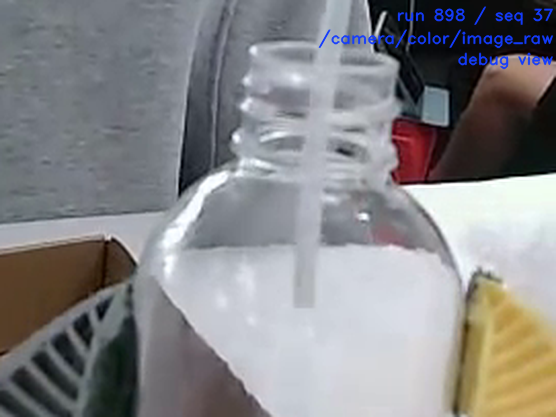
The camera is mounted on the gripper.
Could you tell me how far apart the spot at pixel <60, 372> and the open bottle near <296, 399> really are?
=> Straight line: 2.8 centimetres.
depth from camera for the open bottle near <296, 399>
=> 11.3 centimetres, roughly.
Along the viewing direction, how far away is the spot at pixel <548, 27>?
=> The spot at pixel <548, 27> sits about 217.5 centimetres away.
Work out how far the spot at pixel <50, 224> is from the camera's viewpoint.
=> 51.7 centimetres from the camera.
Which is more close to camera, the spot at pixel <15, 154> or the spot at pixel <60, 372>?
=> The spot at pixel <60, 372> is closer.
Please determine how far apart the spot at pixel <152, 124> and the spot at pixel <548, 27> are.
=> It's about 184.4 centimetres.
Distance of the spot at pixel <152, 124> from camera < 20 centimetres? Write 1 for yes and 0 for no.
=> 0
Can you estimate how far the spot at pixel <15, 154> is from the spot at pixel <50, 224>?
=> Close to 5.0 centimetres.
